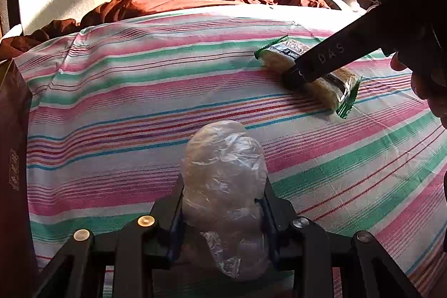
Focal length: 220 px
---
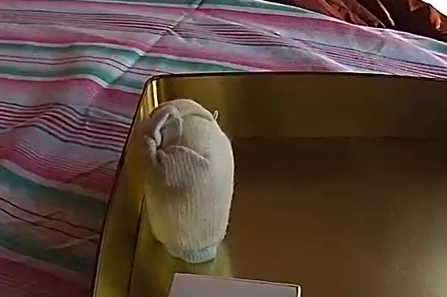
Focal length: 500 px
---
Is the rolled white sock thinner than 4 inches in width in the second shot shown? yes
